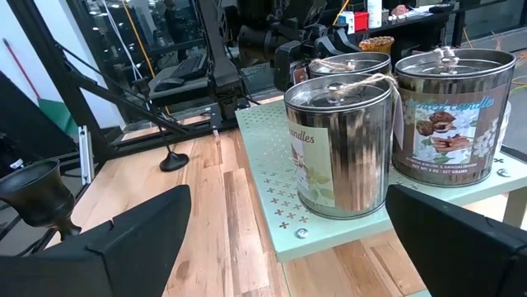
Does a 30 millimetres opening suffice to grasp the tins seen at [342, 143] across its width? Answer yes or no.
no
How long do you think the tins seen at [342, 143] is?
105 millimetres
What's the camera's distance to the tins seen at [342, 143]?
171 millimetres
